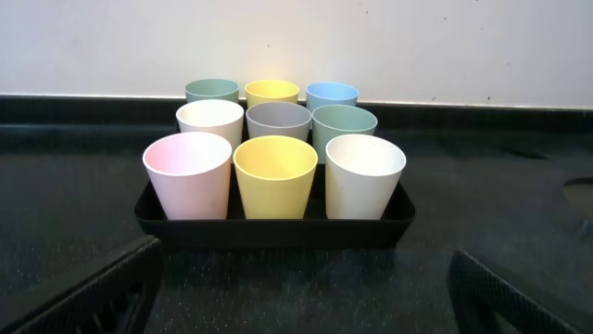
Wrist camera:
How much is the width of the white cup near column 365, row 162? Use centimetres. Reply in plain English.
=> The white cup near column 365, row 162 is approximately 6.4 centimetres in width.
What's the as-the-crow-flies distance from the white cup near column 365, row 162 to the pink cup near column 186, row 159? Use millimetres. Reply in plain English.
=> As the crow flies, the white cup near column 365, row 162 to the pink cup near column 186, row 159 is 181 millimetres.
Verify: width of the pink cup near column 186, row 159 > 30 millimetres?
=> Yes
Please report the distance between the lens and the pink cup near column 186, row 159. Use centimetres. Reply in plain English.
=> The camera is separated from the pink cup near column 186, row 159 by 29.6 centimetres.
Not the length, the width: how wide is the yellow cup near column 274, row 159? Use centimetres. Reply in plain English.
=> The width of the yellow cup near column 274, row 159 is 6.4 centimetres.
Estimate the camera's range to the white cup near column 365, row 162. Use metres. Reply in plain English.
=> Along the camera's viewing axis, the white cup near column 365, row 162 is 0.310 metres out.
